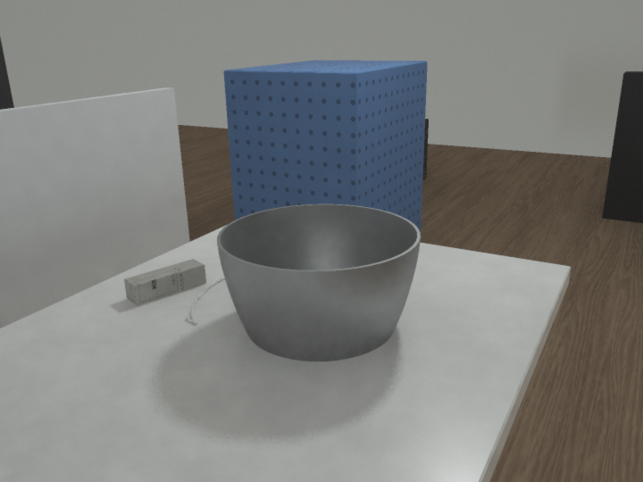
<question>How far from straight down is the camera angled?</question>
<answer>about 70 degrees</answer>
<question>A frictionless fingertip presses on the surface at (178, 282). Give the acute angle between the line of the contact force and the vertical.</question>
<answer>about 90 degrees</answer>
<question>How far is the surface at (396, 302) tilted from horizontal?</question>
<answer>about 76 degrees</answer>
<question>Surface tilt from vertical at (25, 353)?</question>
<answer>about 90 degrees</answer>
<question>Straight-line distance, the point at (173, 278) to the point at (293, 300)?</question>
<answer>about 272mm</answer>
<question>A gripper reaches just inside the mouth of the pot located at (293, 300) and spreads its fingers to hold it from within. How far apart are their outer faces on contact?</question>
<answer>about 225mm</answer>
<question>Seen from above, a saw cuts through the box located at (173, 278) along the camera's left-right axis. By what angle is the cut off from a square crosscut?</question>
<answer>about 49 degrees</answer>
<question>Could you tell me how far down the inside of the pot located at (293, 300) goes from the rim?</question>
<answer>about 107mm</answer>
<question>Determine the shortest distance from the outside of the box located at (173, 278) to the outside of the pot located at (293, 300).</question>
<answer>about 100mm</answer>
